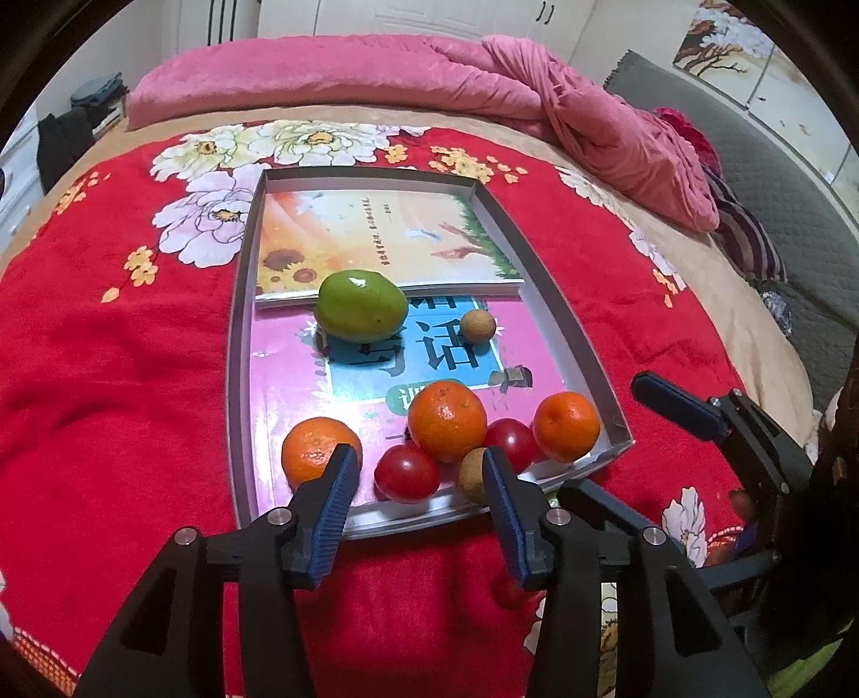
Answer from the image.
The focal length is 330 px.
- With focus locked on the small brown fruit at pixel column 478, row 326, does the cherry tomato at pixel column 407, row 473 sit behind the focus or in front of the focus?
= in front of the focus
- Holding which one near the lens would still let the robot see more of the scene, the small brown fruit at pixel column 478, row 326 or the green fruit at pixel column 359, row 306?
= the small brown fruit
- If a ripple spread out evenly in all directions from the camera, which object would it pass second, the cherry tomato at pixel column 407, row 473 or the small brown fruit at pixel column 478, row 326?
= the small brown fruit
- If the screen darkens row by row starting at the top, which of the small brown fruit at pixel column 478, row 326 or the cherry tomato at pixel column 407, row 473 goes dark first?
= the small brown fruit
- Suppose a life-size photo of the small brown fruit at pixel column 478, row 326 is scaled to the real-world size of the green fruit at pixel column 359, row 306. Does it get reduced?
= no
